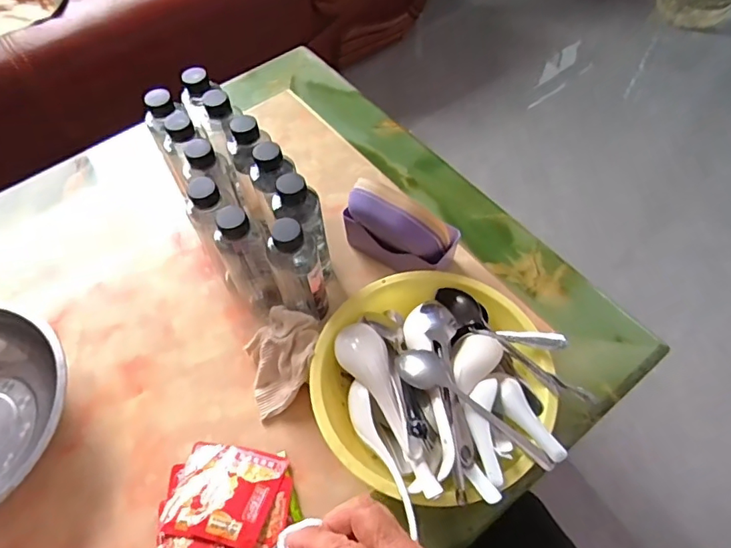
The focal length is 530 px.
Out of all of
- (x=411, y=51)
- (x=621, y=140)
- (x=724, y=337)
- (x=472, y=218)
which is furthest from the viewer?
(x=411, y=51)

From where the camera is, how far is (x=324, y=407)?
54.2 centimetres

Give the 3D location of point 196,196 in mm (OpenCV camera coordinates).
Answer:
(-179, -82, 559)

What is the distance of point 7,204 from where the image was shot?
0.788 meters

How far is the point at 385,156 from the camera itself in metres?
0.803

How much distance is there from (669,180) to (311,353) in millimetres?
1021

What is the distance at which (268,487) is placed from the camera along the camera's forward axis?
0.547 metres

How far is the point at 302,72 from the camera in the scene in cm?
91.0

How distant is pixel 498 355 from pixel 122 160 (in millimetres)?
641

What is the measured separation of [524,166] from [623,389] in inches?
34.09

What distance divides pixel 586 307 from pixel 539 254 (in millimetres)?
90

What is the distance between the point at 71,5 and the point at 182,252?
2.641 ft

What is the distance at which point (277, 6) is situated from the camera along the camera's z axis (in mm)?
1285

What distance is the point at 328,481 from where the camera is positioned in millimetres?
569

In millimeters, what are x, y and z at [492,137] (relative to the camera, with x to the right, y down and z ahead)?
(345, -372, 1432)

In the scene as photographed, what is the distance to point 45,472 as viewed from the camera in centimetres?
57.6

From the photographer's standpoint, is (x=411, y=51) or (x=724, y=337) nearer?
(x=724, y=337)

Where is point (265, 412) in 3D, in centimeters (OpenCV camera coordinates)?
(-11.3, 15.8, 59.8)

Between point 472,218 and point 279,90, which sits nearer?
point 472,218

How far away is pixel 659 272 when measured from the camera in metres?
1.171

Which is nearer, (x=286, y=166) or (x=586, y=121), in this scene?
(x=286, y=166)

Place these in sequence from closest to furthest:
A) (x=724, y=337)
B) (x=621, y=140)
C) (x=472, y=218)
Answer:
(x=472, y=218), (x=724, y=337), (x=621, y=140)

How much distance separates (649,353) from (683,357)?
0.667 m
